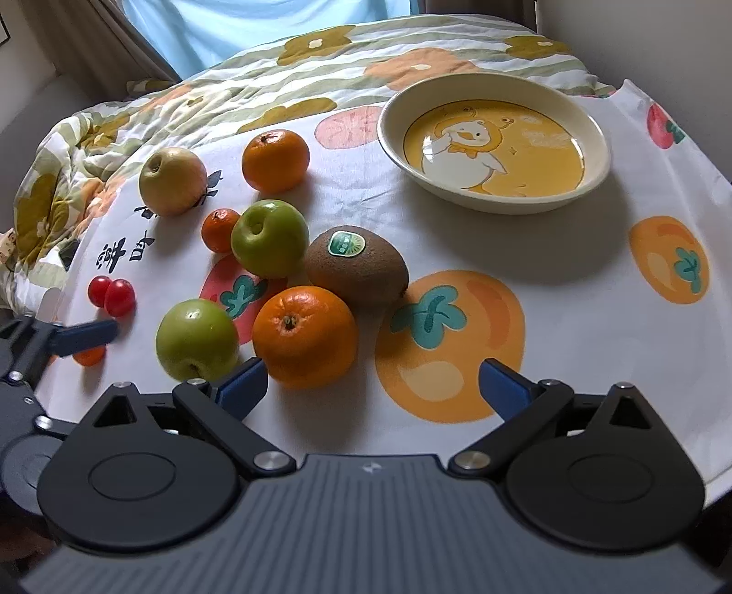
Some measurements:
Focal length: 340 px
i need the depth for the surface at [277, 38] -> 122.1 centimeters.
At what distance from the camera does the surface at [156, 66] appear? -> 116.4 centimeters.
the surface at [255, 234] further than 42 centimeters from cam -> No.
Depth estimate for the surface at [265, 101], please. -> 79.8 centimeters.
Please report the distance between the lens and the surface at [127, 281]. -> 27.1 centimeters.
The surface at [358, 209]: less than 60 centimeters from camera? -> Yes.
